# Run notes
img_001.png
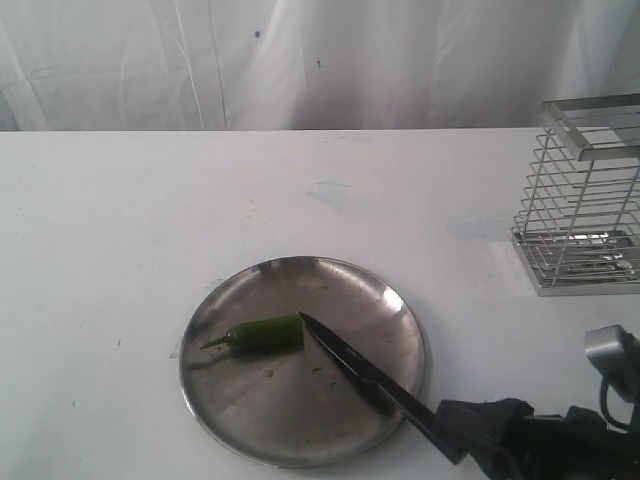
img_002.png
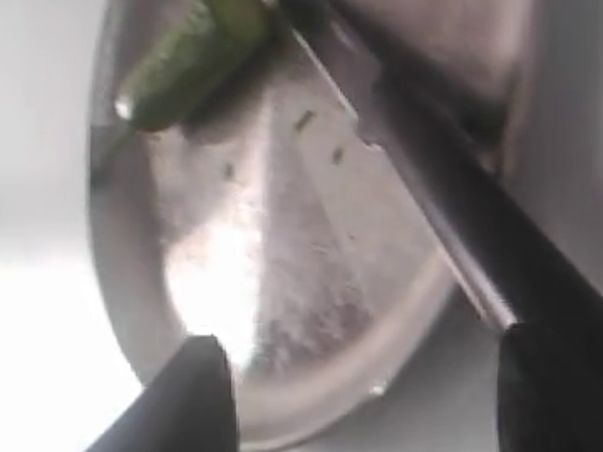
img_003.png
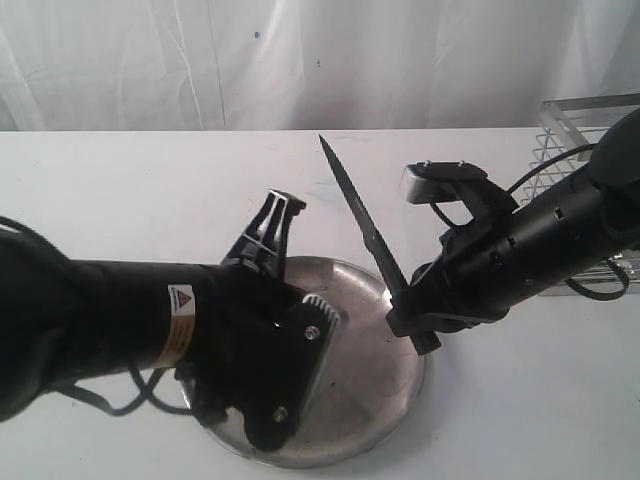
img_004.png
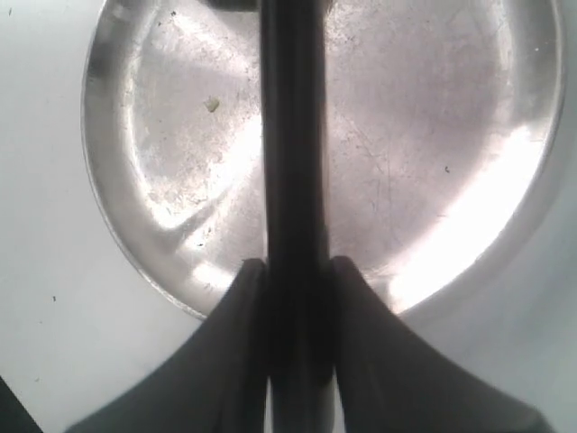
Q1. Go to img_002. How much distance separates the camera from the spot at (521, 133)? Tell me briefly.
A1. The camera is 22.4 cm from the spot at (521, 133).

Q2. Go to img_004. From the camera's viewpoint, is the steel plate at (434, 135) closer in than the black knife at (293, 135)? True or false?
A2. false

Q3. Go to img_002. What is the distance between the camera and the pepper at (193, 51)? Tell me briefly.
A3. Roughly 30.4 cm.

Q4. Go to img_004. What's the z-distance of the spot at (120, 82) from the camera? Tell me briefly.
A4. Close to 29.0 cm.

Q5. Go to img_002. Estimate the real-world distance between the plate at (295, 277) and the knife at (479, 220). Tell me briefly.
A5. About 12.6 cm apart.

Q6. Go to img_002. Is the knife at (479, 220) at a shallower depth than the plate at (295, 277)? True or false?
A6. true

